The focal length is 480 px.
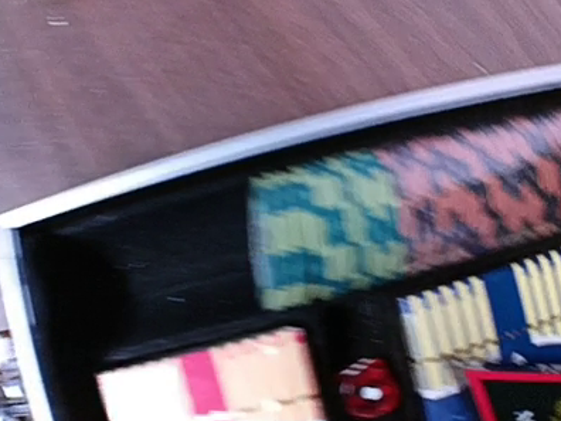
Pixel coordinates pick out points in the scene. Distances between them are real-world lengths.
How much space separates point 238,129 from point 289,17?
51 mm

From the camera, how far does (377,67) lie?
0.176 m

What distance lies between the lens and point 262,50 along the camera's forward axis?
0.586ft

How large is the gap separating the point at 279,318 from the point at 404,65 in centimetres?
10.6

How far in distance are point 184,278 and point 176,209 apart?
0.027 m

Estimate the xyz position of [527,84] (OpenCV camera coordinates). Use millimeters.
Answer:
(81, -43, 141)

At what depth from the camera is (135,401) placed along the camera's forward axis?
136 millimetres

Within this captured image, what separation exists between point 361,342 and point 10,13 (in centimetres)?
20.6

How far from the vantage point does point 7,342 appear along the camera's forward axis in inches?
5.86

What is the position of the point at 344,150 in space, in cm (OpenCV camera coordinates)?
(1.9, -1.8, 14.1)

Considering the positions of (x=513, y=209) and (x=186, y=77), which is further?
(x=186, y=77)

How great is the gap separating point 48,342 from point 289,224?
3.16 inches

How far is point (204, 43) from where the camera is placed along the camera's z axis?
0.589 ft

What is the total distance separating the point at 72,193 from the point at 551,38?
0.650 ft

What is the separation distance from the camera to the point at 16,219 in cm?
13.8

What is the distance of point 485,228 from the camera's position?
0.126m

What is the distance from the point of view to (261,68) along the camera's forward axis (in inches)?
6.98

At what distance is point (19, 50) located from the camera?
0.599ft

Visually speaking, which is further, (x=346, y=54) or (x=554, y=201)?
(x=346, y=54)

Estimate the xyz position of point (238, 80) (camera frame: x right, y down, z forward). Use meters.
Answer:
(-0.016, -0.049, 0.177)

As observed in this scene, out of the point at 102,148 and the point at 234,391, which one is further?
the point at 102,148
